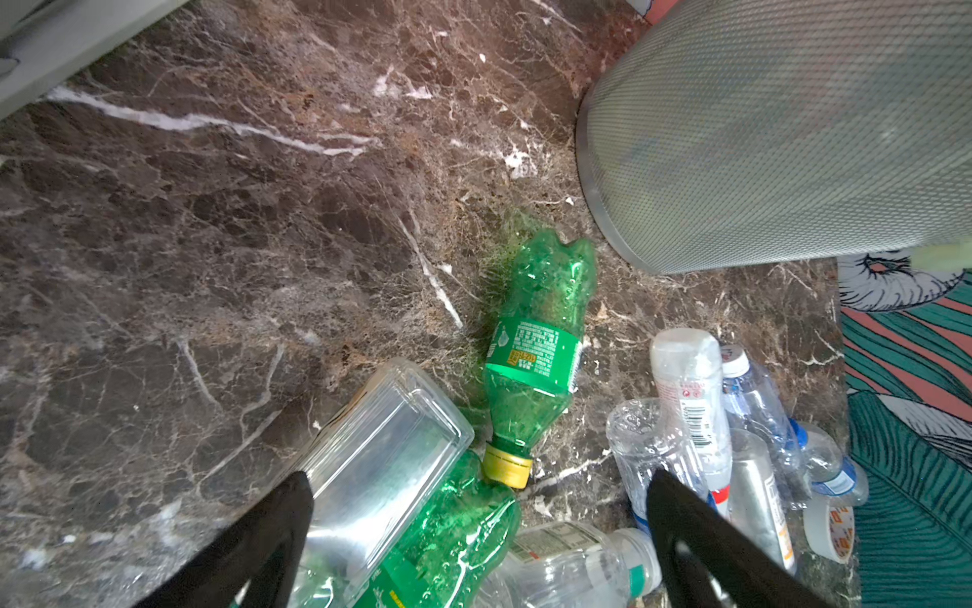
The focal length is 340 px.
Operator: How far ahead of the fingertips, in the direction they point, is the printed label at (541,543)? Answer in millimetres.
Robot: Looking down the gripper's axis, the fingertips are behind the printed label at (541,543) by 71 mm.
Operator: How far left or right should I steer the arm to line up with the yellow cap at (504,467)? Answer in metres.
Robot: Compared with the fingertips, the yellow cap at (504,467) sits off to the side by 0.019 m right.
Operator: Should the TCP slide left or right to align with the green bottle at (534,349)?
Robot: Relative to the gripper, the green bottle at (534,349) is on the right.
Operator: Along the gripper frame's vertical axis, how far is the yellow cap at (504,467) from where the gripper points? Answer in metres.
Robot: The gripper's vertical error to the yellow cap at (504,467), expressed in its own frame, is 0.096 m down.
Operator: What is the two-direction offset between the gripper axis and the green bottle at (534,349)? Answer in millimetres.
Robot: To line the gripper up with the green bottle at (534,349) in its own frame, it should move 39 mm right and 37 mm down.
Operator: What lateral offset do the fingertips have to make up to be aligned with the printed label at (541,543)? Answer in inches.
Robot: Measured sideways from the fingers, the position of the printed label at (541,543) is 1.8 in right.
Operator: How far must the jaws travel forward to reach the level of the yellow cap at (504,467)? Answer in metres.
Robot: Measured along the approach axis, the fingertips are short of the yellow cap at (504,467) by 0.082 m.
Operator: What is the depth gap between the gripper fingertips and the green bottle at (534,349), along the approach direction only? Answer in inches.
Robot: The forward distance from the fingertips along the tool axis to the green bottle at (534,349) is 4.5 in.
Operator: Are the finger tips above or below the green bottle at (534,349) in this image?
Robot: In the image, the finger tips are below the green bottle at (534,349).
